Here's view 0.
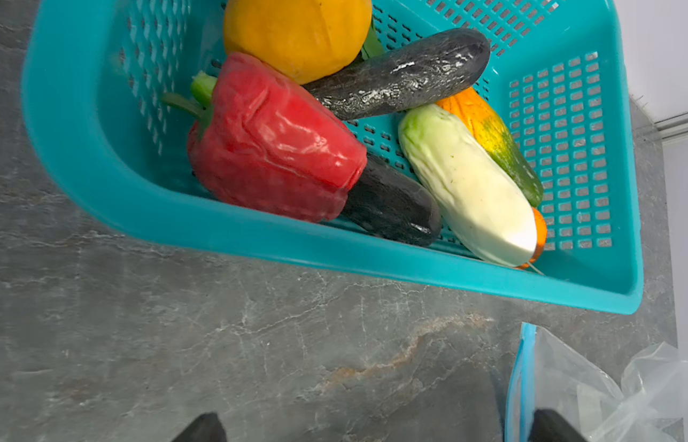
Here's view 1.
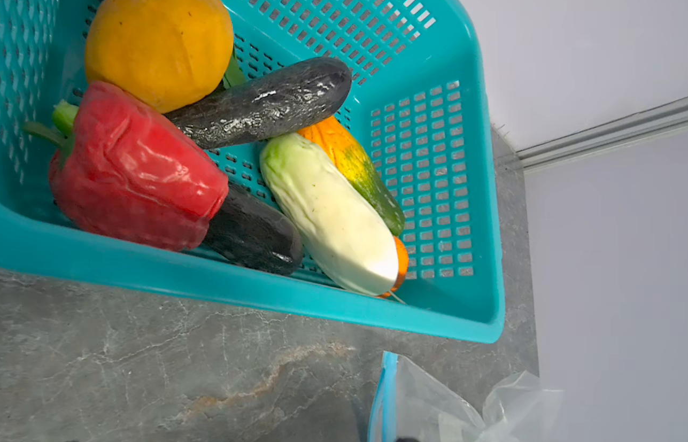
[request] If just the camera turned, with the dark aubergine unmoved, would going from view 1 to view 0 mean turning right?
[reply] No
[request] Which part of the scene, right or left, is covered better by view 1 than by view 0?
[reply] Right
